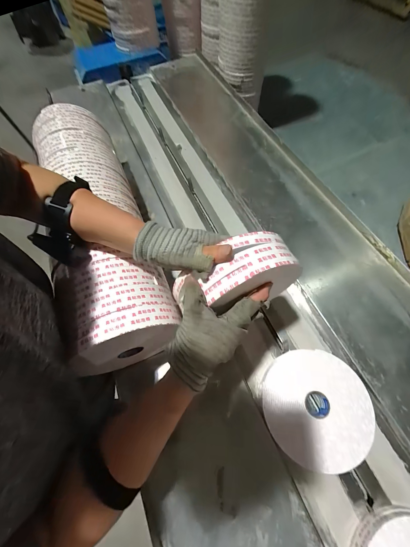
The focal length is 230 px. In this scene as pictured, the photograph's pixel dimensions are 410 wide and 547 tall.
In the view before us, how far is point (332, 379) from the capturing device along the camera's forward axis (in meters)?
0.404

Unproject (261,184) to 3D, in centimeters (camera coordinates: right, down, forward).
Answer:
(15.4, -24.5, 62.6)

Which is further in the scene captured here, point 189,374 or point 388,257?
point 388,257

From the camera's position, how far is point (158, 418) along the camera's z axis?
0.261 m

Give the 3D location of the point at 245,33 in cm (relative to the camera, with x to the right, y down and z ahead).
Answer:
(12.0, -71.5, 67.9)

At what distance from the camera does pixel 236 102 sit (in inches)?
30.46

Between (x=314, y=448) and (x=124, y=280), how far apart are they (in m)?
0.397

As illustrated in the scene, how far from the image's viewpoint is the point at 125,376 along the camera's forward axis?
41.6cm

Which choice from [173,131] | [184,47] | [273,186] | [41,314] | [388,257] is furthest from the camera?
[184,47]

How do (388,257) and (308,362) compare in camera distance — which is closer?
(308,362)

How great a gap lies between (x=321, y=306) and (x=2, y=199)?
0.548m

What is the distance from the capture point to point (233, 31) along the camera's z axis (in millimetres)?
664

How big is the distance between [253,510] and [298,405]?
0.164 metres

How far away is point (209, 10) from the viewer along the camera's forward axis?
2.129ft

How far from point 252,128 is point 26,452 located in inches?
34.73

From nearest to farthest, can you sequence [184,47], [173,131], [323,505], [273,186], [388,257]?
[323,505]
[388,257]
[273,186]
[173,131]
[184,47]

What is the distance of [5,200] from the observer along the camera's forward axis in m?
0.269

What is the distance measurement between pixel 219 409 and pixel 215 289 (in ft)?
0.849

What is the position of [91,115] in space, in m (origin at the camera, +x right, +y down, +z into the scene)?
(-0.264, -0.367, 0.531)

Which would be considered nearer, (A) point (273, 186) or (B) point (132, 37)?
(A) point (273, 186)

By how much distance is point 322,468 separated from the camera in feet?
1.152

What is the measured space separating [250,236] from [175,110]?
2.317ft

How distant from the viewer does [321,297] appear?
483mm
